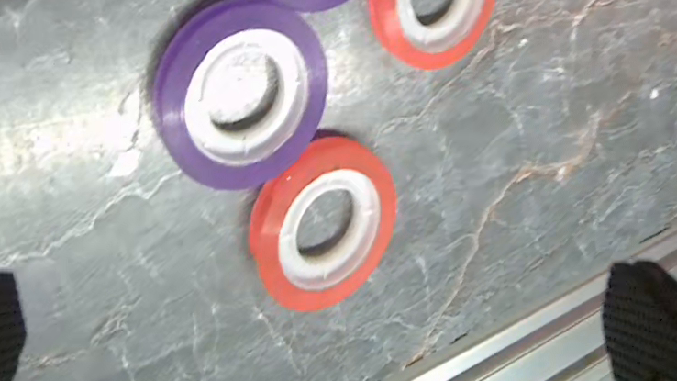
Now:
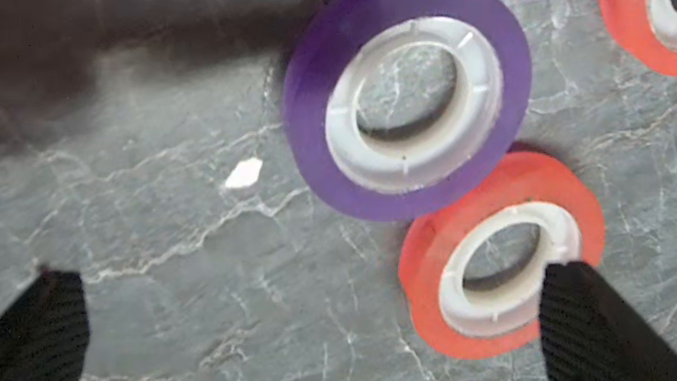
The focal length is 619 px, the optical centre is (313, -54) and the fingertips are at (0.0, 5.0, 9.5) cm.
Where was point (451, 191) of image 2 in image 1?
[280, 164]
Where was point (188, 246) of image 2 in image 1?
[81, 229]
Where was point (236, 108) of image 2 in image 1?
[119, 109]
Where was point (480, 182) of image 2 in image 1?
[300, 156]
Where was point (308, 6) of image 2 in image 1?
[169, 29]
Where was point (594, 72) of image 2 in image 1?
[375, 73]
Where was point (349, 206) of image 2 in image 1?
[207, 181]
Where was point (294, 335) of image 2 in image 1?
[169, 308]
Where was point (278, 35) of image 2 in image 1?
[148, 51]
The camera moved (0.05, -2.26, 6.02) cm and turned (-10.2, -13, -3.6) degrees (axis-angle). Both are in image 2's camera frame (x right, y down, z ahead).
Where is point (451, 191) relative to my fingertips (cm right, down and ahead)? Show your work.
Match in image 1: (280, 164)
Lens distortion: small
Corrected for the turn = (280, 164) rotated by (10.2, 13, 3.6) degrees = (410, 50)
Parallax in y = 50 − 191 = -141 px
Pixels from centre = 50 − (-54) = 104 px
Depth = (focal length × move down − pixels from centre × move ahead) / parallax = (619 × (-2.26) − 104 × 6.02) / (-141) = (-1398.94 − 626.08) / (-141) = -2025.02 / (-141) = 14.4 cm
Right of the camera ≈ 3.2 cm
Down from the camera ≈ 5.3 cm
From the fingertips = (right, down, depth) − fingertips = (3.2, 5.3, 14.4) − (0.0, 5.0, 9.5) = (3.2, 0.3, 4.9) cm
Would the fingertips close on that exact spot? no
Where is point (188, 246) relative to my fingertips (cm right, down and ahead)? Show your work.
Match in image 1: (81, 229)
Lens distortion: small
Corrected for the turn = (81, 229) rotated by (10.2, 13, 3.6) degrees = (228, 84)
Parallax in y = 84 − 246 = -162 px
Pixels from centre = 84 − (-54) = 138 px
Depth = (focal length × move down − pixels from centre × move ahead) / parallax = (619 × (-2.26) − 138 × 6.02) / (-162) = (-1398.94 − 830.76) / (-162) = -2229.7 / (-162) = 13.8 cm
Right of the camera ≈ -2.8 cm
Down from the camera ≈ 6.3 cm
From the fingertips = (right, down, depth) − fingertips = (-2.8, 6.3, 13.8) − (0.0, 5.0, 9.5) = (-2.8, 1.3, 4.3) cm
Would the fingertips close on that exact spot? no
